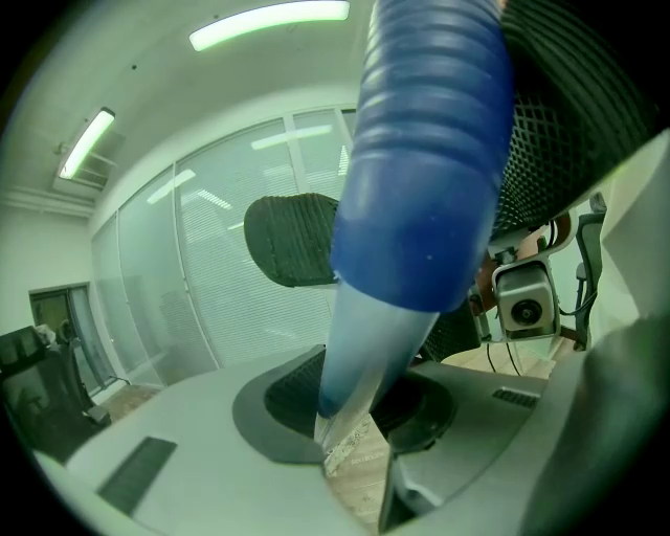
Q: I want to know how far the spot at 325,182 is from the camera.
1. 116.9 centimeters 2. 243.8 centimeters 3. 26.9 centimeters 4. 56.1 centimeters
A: 1. 116.9 centimeters
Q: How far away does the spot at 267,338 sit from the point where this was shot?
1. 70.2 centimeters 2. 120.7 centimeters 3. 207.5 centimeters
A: 2. 120.7 centimeters
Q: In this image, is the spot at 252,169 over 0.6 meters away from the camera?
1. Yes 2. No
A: 1. Yes
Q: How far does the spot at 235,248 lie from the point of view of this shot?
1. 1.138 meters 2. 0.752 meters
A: 1. 1.138 meters
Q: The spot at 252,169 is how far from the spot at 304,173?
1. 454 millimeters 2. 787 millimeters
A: 1. 454 millimeters
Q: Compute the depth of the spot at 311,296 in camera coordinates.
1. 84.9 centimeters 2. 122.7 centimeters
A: 2. 122.7 centimeters
